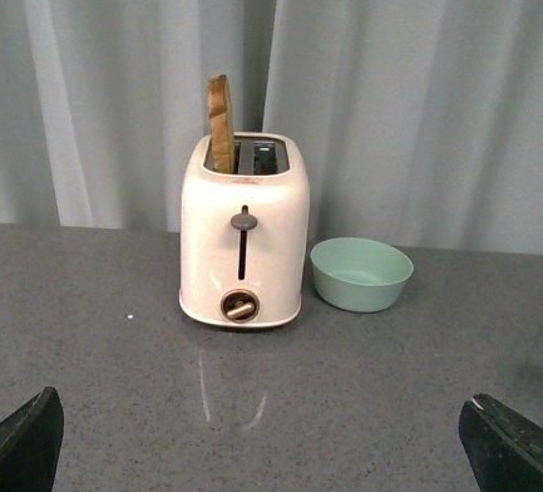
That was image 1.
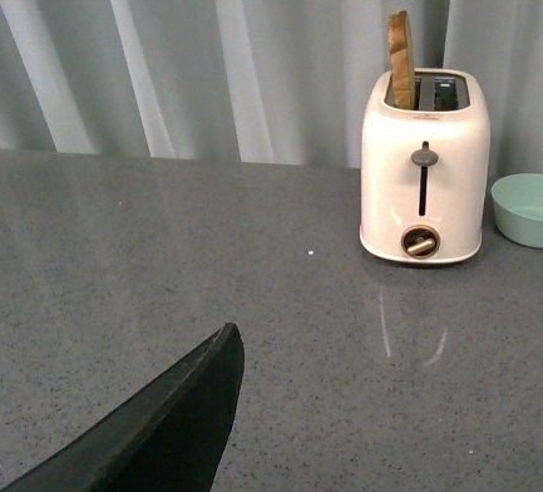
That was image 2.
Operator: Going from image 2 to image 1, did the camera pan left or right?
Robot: Right
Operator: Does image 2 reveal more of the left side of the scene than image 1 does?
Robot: Yes
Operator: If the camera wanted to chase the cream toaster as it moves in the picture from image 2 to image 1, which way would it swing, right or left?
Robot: Left
